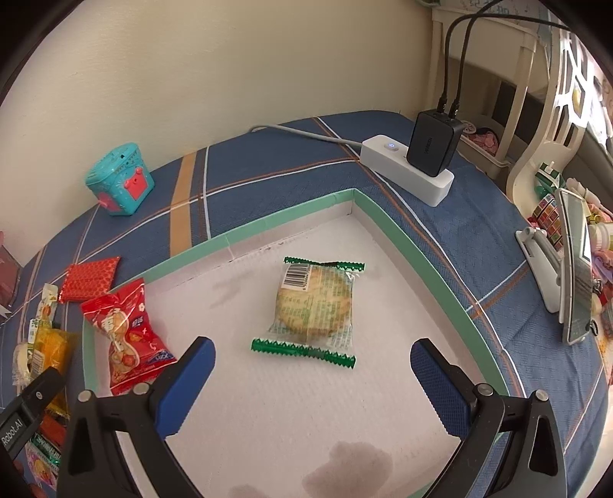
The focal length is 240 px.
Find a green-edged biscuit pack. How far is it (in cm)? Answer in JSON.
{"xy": [314, 306], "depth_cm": 15.0}
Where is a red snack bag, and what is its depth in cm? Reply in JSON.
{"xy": [125, 337], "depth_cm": 12.9}
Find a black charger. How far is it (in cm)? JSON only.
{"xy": [415, 164], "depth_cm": 21.9}
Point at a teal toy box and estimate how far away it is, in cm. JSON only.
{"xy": [118, 177], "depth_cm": 21.2}
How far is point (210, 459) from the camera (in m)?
0.11
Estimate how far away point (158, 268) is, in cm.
16.8
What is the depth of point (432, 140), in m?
0.18
